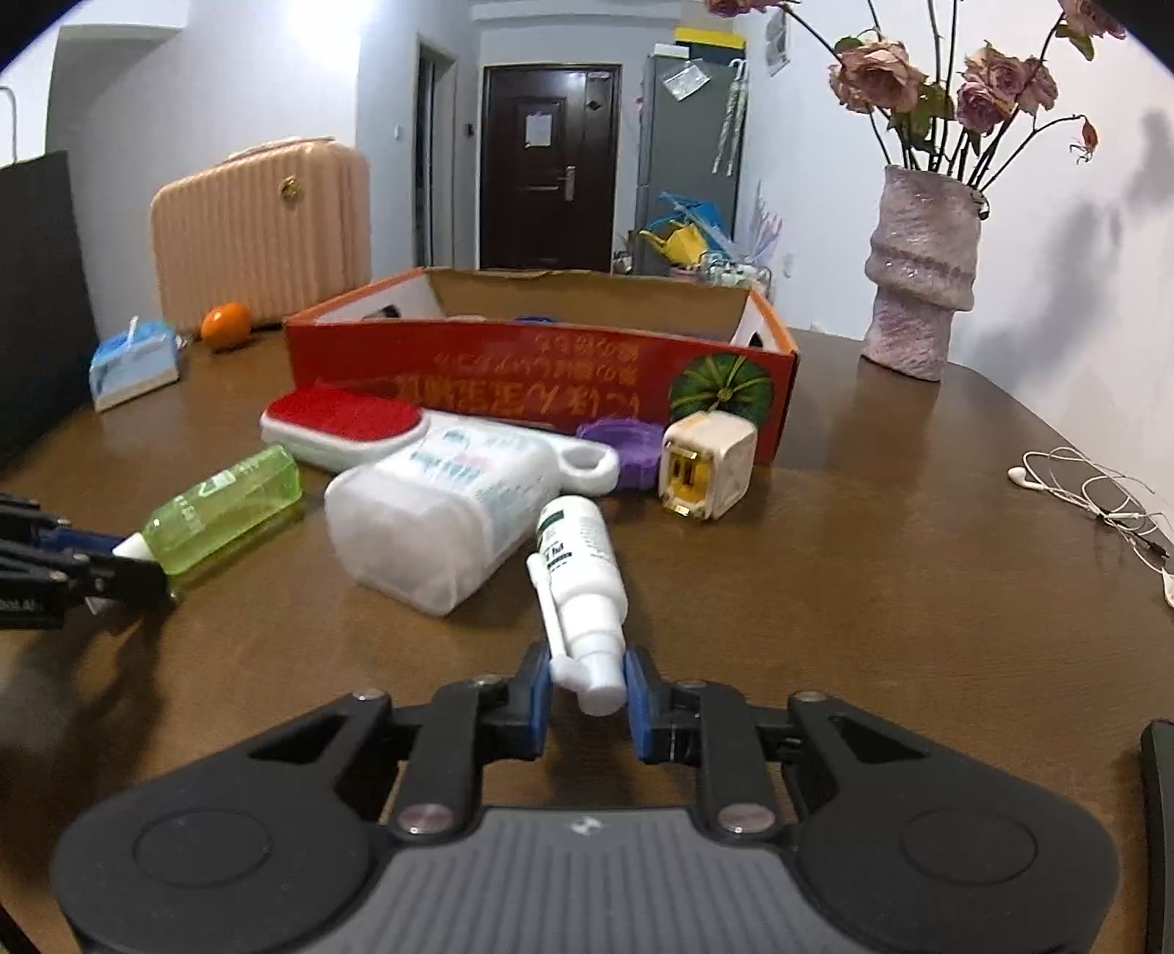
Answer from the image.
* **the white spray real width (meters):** 0.028
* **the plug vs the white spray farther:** plug
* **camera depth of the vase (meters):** 0.471
